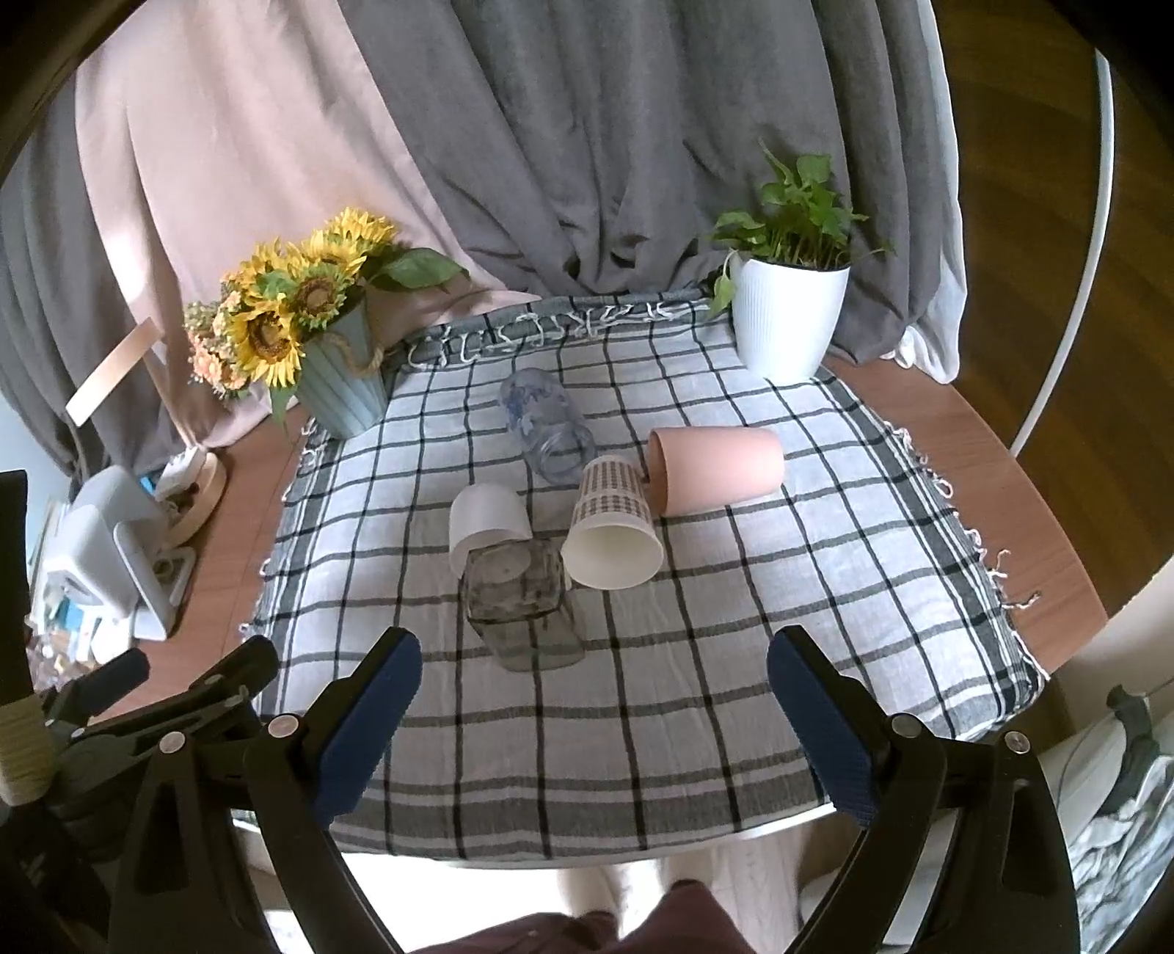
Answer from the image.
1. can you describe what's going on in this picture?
a gripper's two jaws reach in over a table covered with a checked cloth, where several cups and a clear bottle-like container are grouped in the middle. a vase of sunflowers and a potted green plant stand at the back in front of some curtains. someone's legs and feet show at the bottom edge.
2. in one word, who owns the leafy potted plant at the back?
unknown
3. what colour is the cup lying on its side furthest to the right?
light pink
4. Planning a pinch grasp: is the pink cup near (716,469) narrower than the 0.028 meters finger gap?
no
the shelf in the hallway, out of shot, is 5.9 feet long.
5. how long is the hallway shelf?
the hallway shelf is 5.9 feet long.
